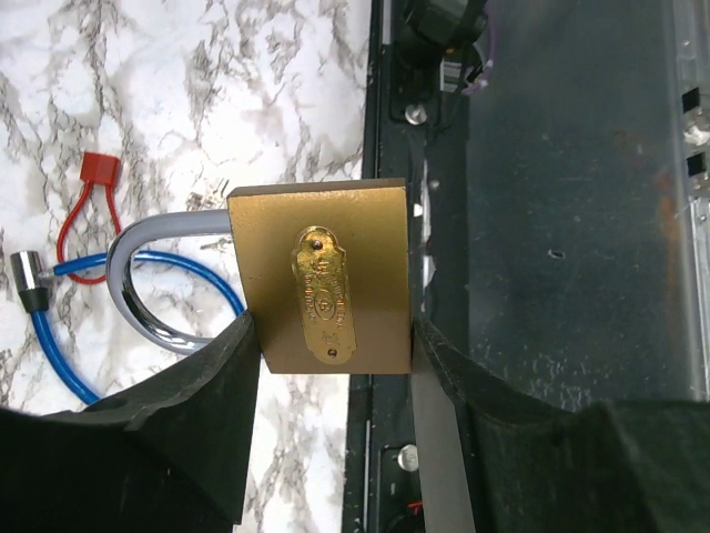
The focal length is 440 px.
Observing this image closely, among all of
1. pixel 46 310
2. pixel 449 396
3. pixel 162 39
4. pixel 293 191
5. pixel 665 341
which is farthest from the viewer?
pixel 665 341

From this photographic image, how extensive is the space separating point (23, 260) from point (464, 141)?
1.738ft

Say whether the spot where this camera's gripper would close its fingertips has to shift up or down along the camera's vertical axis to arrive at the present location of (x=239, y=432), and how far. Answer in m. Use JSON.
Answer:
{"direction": "down", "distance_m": 0.021}

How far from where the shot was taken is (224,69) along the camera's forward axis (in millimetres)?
526

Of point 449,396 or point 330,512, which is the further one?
point 330,512

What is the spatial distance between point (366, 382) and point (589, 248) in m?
0.373

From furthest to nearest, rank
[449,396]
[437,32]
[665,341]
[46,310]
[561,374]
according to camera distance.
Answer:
[665,341], [561,374], [437,32], [46,310], [449,396]

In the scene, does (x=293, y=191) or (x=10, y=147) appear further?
(x=10, y=147)

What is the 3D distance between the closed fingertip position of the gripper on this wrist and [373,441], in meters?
0.399

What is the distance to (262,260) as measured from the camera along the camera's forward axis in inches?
4.99

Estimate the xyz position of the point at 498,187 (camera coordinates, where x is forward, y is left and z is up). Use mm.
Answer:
(592, -192, 116)

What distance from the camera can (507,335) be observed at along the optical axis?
1.845 feet

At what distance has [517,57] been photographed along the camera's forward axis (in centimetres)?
63.3

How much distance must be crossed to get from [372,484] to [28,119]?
1.823 ft

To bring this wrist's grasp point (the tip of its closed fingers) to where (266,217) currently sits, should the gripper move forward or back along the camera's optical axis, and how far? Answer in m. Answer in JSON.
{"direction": "back", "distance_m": 0.028}

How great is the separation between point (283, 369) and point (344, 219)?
58 millimetres

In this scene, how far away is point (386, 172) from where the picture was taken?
0.557 meters

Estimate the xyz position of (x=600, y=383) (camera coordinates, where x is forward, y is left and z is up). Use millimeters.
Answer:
(585, -330, -152)

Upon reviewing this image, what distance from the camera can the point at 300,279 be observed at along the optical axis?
0.420ft

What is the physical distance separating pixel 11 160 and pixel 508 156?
1.960ft

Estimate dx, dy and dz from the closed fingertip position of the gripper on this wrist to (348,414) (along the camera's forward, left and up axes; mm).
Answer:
(354, 4, -147)

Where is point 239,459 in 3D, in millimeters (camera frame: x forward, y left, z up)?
(106, 29, -46)

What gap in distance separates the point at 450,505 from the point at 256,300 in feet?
0.267

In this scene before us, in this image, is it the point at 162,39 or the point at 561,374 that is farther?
the point at 561,374

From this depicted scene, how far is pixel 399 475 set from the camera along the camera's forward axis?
50.0 centimetres

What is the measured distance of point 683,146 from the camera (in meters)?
0.686

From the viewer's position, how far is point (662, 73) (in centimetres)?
69.8
